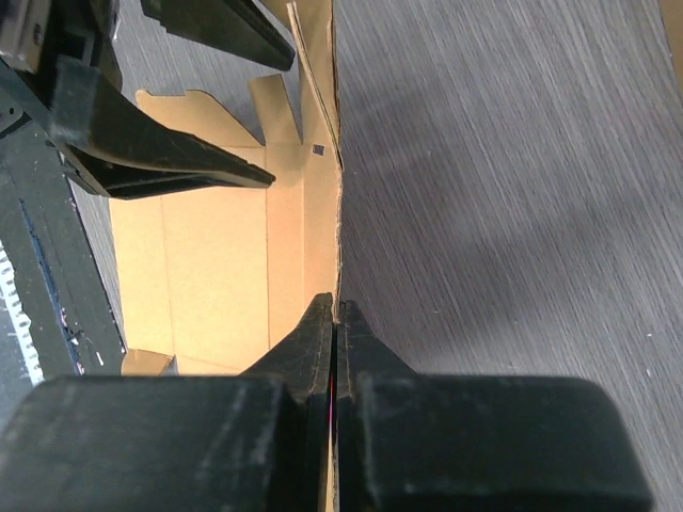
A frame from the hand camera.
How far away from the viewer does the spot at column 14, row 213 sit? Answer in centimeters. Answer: 39.2cm
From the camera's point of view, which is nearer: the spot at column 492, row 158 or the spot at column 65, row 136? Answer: The spot at column 65, row 136
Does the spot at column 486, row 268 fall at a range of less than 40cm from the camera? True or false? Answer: True
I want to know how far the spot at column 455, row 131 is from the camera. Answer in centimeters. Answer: 25.9cm
